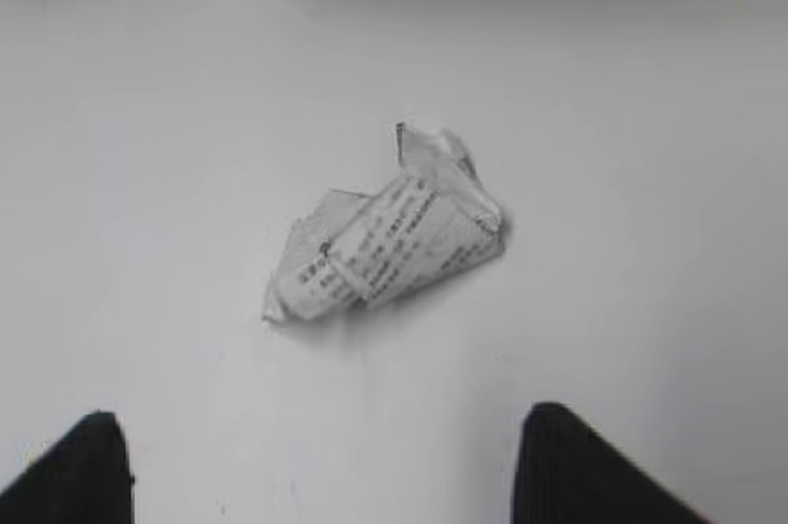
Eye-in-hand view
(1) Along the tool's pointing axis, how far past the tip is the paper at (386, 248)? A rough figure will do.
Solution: Approximately 12 centimetres
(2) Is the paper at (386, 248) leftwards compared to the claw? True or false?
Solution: False
